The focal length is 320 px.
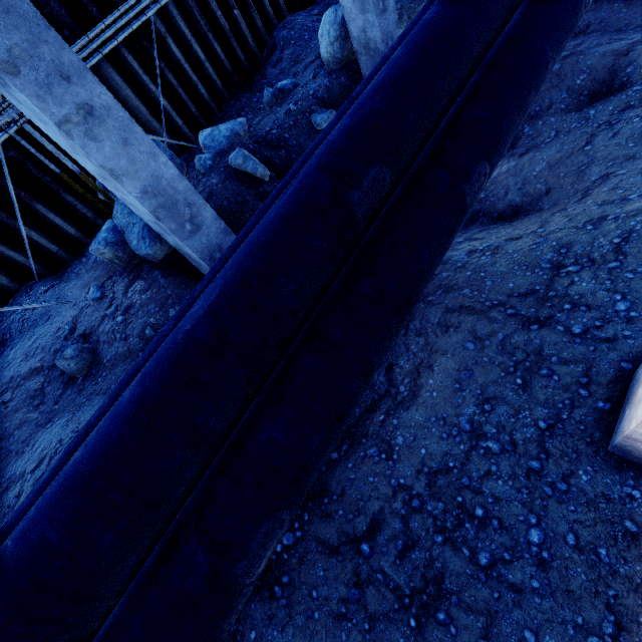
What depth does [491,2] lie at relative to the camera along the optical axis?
2818mm

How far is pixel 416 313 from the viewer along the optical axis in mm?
3447

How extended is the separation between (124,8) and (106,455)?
22.8 ft

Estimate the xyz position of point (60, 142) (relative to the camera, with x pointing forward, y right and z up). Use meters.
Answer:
(3.32, -2.69, 1.84)

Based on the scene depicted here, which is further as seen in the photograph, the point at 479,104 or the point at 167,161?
the point at 167,161

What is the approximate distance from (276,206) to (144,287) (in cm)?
376

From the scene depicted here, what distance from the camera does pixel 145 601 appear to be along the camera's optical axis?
6.05 feet

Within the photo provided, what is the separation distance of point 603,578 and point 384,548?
134 cm

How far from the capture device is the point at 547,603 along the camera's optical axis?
79.0 inches

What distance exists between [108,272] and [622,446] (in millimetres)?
6937

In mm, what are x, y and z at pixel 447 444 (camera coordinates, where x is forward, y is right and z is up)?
(2650, 1048, -1023)

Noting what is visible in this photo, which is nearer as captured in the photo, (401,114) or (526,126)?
(401,114)

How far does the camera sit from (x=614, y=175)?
396cm

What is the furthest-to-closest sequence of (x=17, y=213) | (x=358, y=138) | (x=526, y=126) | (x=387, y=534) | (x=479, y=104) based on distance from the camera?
(x=17, y=213) → (x=526, y=126) → (x=479, y=104) → (x=387, y=534) → (x=358, y=138)

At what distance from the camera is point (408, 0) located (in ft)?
21.5

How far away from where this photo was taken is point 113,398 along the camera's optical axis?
9.87ft

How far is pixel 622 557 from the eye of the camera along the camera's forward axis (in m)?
1.96

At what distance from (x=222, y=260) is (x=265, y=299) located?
1.74 meters

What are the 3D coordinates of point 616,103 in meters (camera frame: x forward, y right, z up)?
(4.73, 4.36, 3.20)

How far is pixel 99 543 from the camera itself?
160cm

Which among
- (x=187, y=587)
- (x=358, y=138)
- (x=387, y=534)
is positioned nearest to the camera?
(x=187, y=587)

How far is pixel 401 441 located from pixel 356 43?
6815 mm

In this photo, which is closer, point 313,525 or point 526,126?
point 313,525
